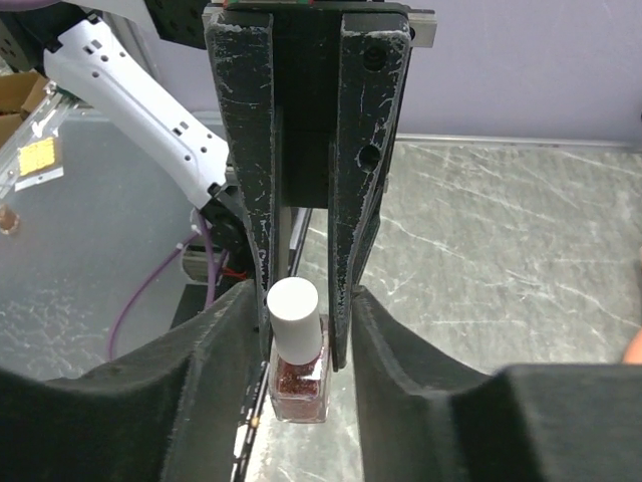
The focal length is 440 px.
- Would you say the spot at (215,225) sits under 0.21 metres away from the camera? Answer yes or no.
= no
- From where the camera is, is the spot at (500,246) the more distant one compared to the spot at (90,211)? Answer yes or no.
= no
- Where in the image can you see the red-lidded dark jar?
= not visible
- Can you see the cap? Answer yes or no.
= yes
